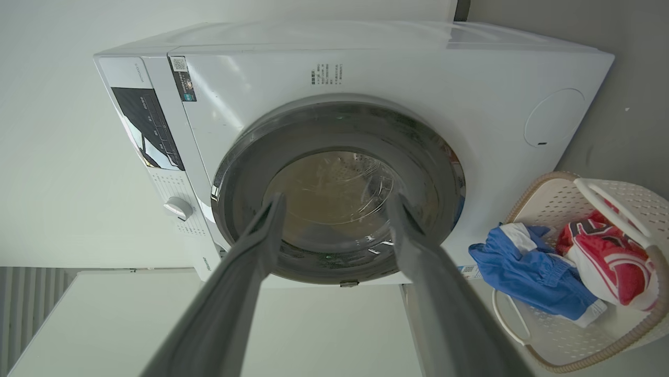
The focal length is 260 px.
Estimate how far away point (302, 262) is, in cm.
63.6
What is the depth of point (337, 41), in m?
0.424
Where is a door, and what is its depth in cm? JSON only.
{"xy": [339, 189], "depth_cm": 57.4}
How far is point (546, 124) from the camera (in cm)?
45.7
